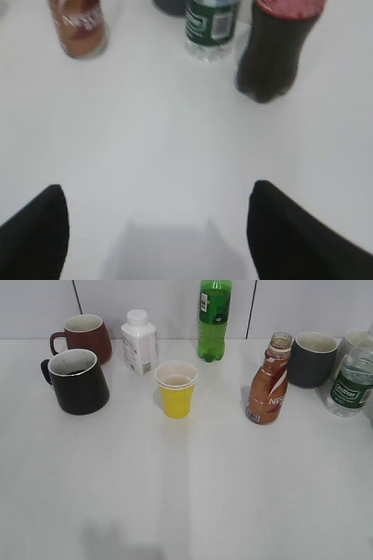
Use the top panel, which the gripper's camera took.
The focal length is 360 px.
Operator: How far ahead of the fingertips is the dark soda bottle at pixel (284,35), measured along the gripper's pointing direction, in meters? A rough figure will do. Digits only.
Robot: 0.20
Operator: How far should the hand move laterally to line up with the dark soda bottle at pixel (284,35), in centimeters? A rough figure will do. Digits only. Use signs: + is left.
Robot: -10
